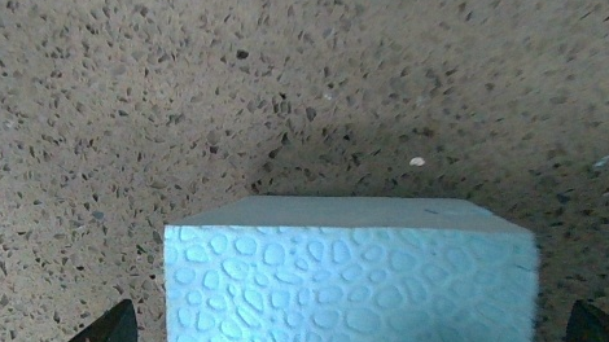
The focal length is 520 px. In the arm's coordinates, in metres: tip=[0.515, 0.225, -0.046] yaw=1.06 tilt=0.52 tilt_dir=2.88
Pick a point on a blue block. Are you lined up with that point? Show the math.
Blue block: pixel (351, 333)
Where the gripper would land: (339, 313)
Error right in the image ≈ 0.004 m
Error up in the image ≈ 0.003 m
Image right, in the arm's axes = (cos(yaw), sin(yaw)) = (cos(1.06), sin(1.06)) = (0.489, 0.872)
Image up, in the arm's axes = (-sin(yaw), cos(yaw)) = (-0.872, 0.489)
Move = error right · image right + error up · image up = 0.004 · (0.489, 0.872) + 0.003 · (-0.872, 0.489) = (-0.001, 0.005) m
New position = tip + move = (0.515, 0.225) + (-0.001, 0.005) = (0.514, 0.230) m
Distance to move = √((-0.001)² + 0.005²) = 0.005 m
Lined up (within 0.02 m)? 0.005 < 0.02, so yes
